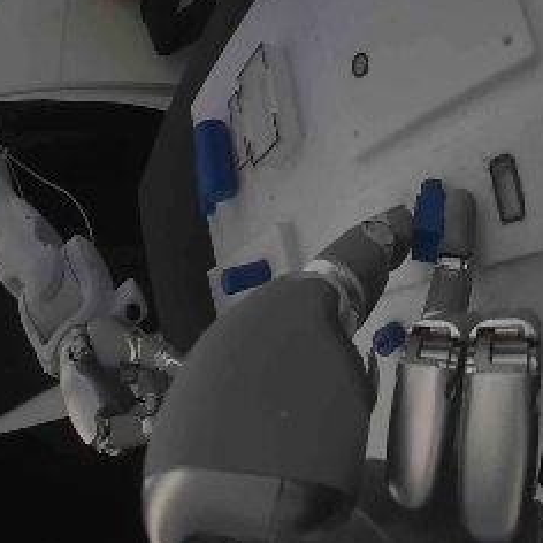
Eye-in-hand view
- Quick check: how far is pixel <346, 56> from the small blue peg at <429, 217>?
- around 10 cm
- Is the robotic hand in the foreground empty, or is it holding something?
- It is holding a small blue object between its thumb and a finger.
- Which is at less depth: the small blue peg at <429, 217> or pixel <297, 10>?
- the small blue peg at <429, 217>
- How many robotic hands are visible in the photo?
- Two robotic hands.
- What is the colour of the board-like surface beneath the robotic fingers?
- The surface is white.
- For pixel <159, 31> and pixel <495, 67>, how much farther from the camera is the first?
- around 125 cm
